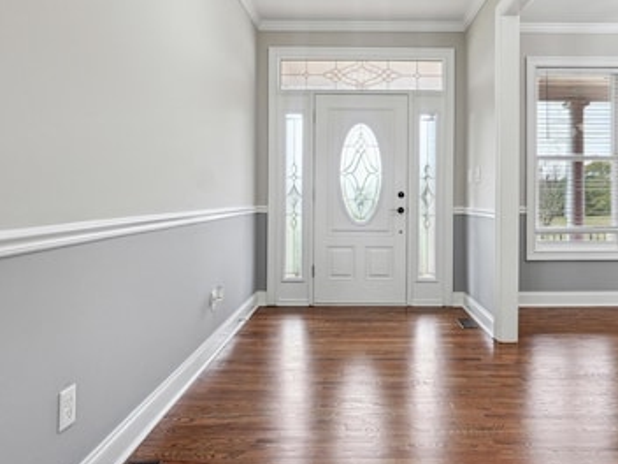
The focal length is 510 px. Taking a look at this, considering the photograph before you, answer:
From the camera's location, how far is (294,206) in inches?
190

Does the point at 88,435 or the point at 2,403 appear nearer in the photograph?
the point at 2,403

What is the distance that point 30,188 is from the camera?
153 centimetres

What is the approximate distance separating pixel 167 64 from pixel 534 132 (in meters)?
3.38

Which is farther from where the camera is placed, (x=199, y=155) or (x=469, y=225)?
(x=469, y=225)

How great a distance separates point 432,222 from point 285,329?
1.71 meters

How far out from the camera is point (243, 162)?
4.28 m

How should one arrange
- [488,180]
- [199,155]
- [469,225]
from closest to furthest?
[199,155] → [488,180] → [469,225]

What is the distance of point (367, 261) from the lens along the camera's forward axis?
4.78 meters

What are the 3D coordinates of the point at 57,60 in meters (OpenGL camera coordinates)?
(-0.76, 0.52, -1.63)

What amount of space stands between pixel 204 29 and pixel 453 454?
264 centimetres

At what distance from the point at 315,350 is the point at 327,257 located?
147cm

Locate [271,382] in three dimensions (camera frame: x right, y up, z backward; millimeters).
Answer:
(-189, -816, -2905)

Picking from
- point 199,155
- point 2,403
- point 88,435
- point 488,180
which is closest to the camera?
point 2,403

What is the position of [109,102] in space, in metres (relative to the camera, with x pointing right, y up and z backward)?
(-0.72, 0.48, -1.96)

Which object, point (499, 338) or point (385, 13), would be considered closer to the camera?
point (499, 338)

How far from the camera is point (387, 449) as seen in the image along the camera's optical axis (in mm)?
2103

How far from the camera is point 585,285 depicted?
14.9 ft

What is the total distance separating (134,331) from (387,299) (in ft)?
9.69

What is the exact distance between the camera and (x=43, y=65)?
1.56 m

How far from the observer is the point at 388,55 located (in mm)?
4578

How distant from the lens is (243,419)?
245 cm

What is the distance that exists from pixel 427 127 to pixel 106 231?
3400 millimetres
